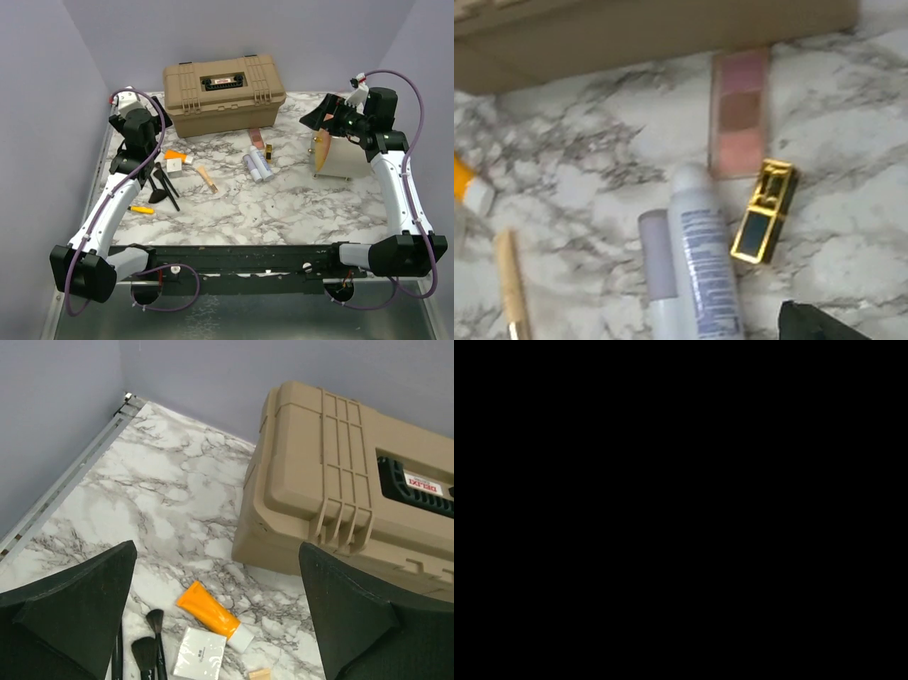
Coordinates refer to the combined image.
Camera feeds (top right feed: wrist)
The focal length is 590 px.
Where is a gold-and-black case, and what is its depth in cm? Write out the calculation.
Position in the image: (763, 212)
Endpoints: (747, 262), (785, 163)
Size in pixels = √((785 − 747)² + (262 − 163)²) = 106 px
Real size ≈ 7.6 cm
Depth = focal length × real size ÷ size in pixels = 590 × 7.6 ÷ 106 = 42.3 cm
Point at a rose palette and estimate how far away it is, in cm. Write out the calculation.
Position in the image: (740, 108)
Endpoints: (736, 179), (741, 52)
Size in pixels = √((741 − 736)² + (179 − 52)²) = 127 px
Real size ≈ 10.5 cm
Depth = focal length × real size ÷ size in pixels = 590 × 10.5 ÷ 127 = 48.8 cm
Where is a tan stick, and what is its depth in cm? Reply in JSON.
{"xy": [511, 291], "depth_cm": 55.9}
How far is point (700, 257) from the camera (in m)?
0.42
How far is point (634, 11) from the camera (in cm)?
42.0
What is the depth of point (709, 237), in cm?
42.7
